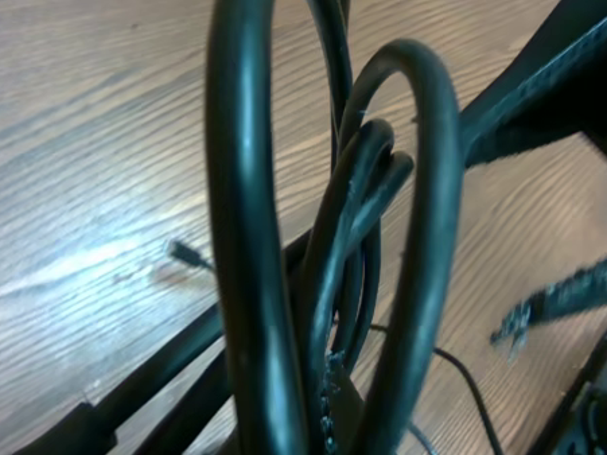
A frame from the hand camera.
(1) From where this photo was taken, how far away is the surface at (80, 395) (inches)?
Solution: Somewhere near 11.1 inches.
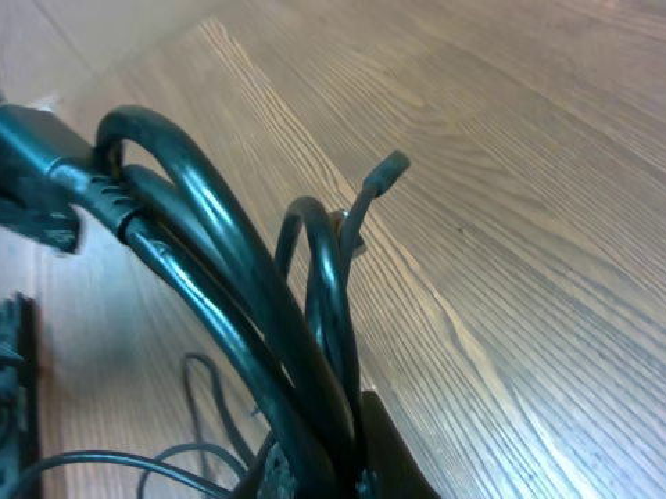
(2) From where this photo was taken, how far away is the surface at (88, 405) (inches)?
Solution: Somewhere near 16.4 inches.
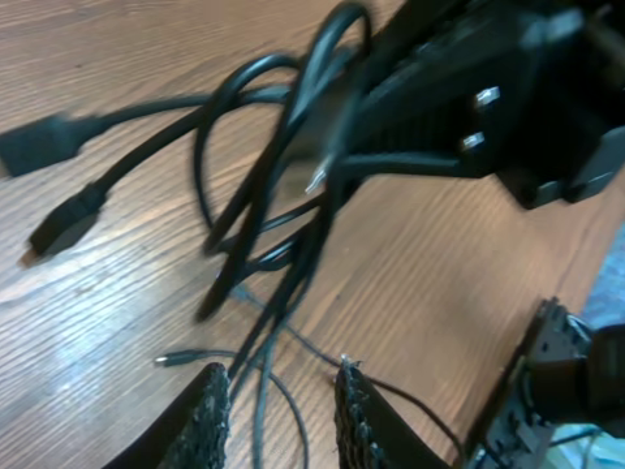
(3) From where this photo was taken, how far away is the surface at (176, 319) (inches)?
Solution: Somewhere near 13.6 inches.
